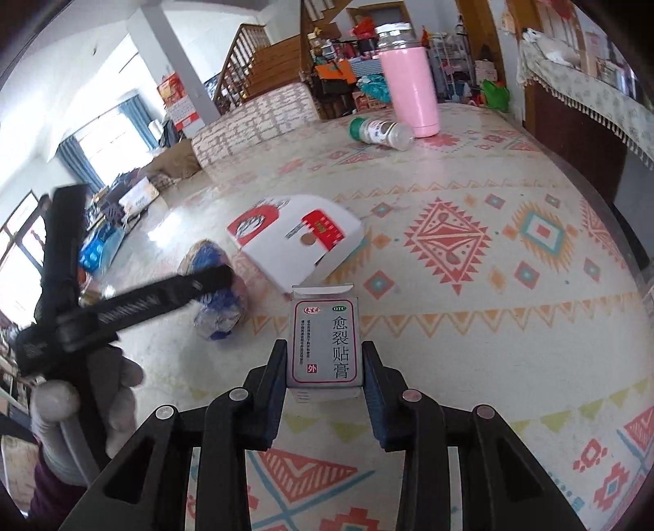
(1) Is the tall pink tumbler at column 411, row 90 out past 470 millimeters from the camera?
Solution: No.
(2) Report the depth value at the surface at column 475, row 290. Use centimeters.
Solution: 14.8
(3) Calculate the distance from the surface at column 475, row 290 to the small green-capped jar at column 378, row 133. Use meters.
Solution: 0.262
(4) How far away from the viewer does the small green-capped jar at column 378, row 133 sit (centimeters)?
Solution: 29.9
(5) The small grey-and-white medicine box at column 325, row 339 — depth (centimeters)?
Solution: 11.3
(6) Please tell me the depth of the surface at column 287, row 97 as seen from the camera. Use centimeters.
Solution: 55.7
